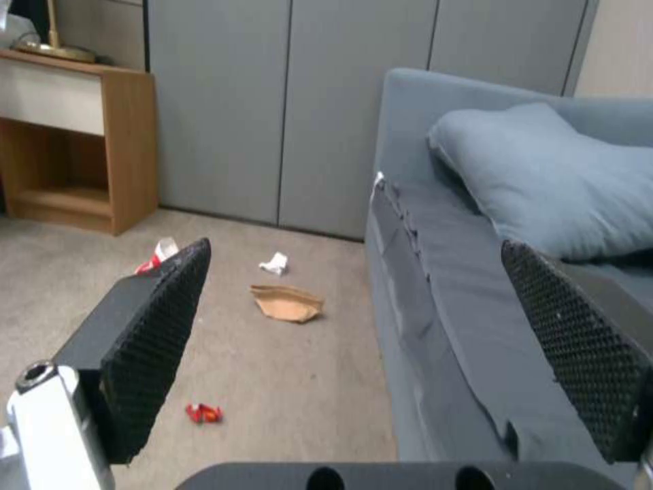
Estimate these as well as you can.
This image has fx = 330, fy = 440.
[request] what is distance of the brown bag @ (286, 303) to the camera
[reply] 96.9 cm
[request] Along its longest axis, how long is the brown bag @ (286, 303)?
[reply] 19.7 cm
